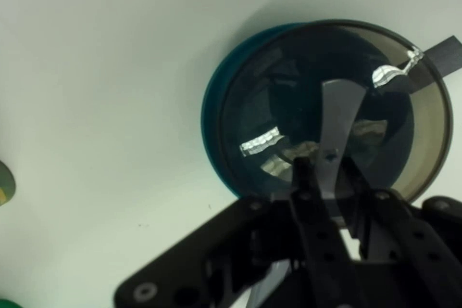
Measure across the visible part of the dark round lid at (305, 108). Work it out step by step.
True size ~ 11.9 cm
Edges: (221, 107), (450, 111)
Size in the image = sqrt((450 - 221)**2 + (111 - 107)**2) = 229 px
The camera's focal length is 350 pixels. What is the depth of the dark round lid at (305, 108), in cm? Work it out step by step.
Depth = focal length * true size / size in the image = 350 * 11.9 / 229 = 18.2 cm
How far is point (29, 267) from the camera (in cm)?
30.9
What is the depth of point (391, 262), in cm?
9.8
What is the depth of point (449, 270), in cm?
8.3
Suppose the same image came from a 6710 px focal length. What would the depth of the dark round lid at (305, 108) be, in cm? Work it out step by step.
Depth = focal length * true size / size in the image = 6710 * 11.9 / 229 = 348.7 cm
